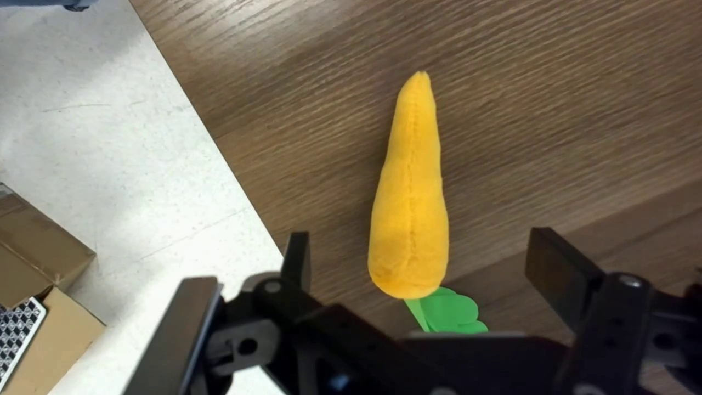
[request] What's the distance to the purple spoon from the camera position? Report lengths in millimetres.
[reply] I can't find the purple spoon in this picture.
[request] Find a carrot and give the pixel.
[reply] (411, 208)
